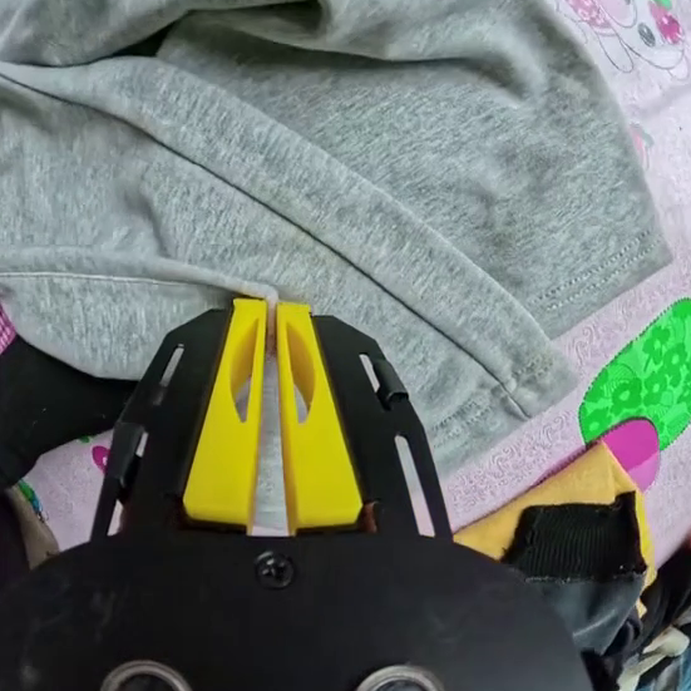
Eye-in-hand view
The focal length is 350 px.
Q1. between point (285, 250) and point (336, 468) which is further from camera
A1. Point (285, 250)

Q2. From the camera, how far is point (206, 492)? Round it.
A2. 0.06m

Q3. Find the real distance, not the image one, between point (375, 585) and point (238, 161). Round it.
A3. 0.14m

